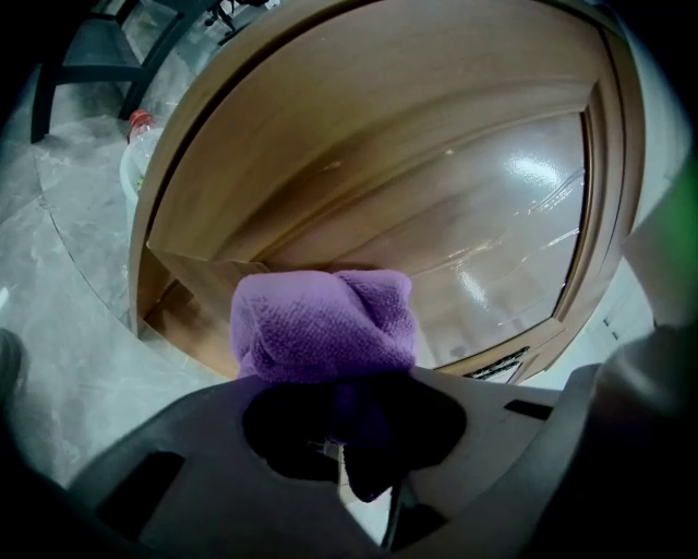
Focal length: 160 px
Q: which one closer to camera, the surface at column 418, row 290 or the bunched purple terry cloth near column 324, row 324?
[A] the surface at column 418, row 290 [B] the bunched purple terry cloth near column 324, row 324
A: B
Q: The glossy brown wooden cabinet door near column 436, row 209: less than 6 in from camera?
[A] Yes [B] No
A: A
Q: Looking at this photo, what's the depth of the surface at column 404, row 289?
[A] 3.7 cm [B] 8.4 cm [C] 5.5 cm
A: B
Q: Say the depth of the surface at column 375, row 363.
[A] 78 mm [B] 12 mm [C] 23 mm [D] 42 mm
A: A
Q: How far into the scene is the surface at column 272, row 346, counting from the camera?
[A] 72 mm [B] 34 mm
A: A
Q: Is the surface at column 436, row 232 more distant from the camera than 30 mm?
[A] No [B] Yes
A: B
